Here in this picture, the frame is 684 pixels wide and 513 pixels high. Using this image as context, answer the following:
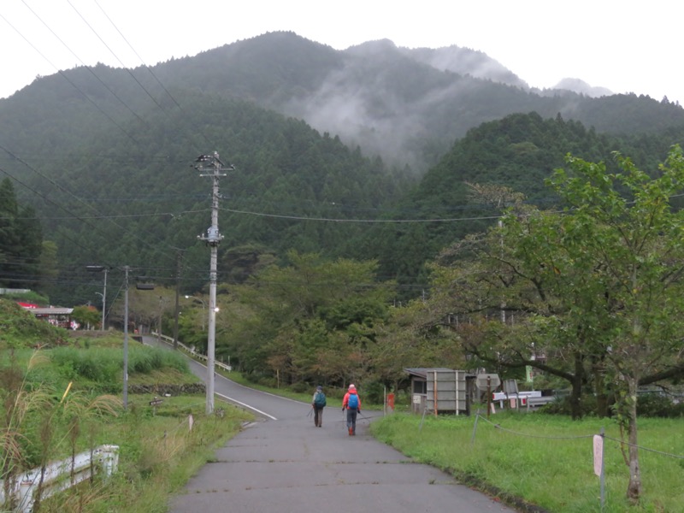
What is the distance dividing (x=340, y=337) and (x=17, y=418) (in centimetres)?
3972

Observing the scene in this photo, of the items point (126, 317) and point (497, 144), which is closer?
point (126, 317)

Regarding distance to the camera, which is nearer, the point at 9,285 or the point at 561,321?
the point at 561,321

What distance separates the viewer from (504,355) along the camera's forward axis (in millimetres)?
25641

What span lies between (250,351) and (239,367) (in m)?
13.7

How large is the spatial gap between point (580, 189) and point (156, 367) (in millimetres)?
35519

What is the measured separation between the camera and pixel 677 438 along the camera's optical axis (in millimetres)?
13930

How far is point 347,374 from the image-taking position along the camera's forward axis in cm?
4553

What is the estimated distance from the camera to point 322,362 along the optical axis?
149 ft

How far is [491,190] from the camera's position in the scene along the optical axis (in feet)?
88.3

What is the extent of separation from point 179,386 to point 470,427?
961 inches

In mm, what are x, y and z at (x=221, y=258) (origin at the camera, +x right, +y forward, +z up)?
(-14006, 77312, -247)

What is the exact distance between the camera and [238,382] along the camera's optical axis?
57719 millimetres

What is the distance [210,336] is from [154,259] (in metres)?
49.8

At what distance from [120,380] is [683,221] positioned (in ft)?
94.8

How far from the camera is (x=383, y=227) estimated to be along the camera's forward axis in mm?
65875

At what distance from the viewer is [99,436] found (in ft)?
32.9

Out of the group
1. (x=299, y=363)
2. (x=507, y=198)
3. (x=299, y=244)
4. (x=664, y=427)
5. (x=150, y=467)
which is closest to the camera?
(x=150, y=467)

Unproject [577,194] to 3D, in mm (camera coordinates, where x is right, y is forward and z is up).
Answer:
(3117, 8836, 820)

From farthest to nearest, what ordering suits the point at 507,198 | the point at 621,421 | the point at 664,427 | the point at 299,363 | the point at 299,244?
1. the point at 299,244
2. the point at 299,363
3. the point at 507,198
4. the point at 664,427
5. the point at 621,421

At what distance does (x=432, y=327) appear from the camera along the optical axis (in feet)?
83.8

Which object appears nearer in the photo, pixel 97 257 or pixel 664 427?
pixel 664 427

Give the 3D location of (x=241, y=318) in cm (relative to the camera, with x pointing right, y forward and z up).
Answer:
(-876, 5822, -540)
